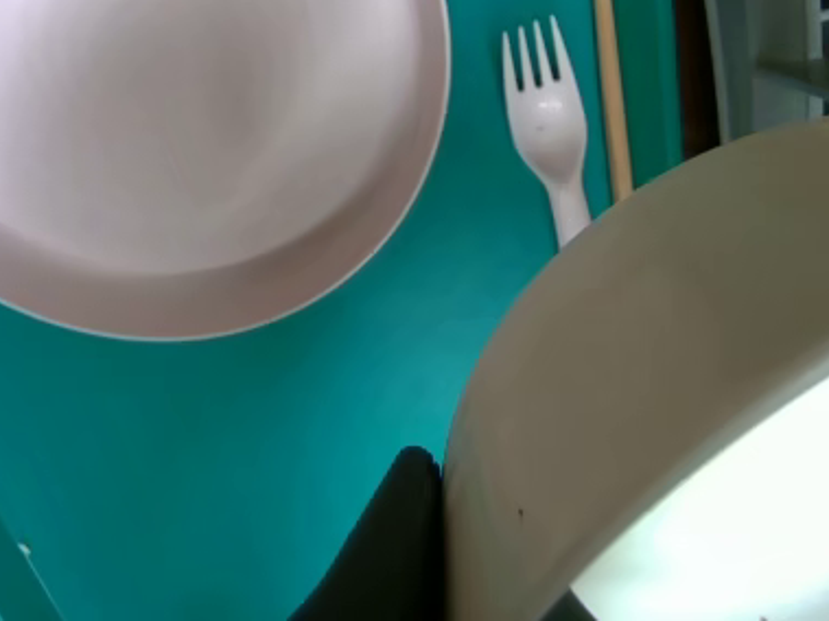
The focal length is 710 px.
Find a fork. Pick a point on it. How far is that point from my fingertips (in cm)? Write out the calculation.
Where the fingertips would meet: at (440, 480), depth: about 9.5 cm
Fork: at (543, 97), depth: about 23.7 cm
Ahead = object depth - fingertip depth = 23.7 - 9.5 = 14.2 cm
Right of the fingertips: about 3.3 cm
Down from the fingertips: about -7.8 cm
Distance = sqrt(ahead^2 + right^2 + down^2) = sqrt(14.2^2 + 3.3^2 + (-7.8)^2) = 16.5 cm
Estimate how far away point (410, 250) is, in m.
0.261
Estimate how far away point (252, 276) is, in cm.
24.3
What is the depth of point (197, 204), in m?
0.240
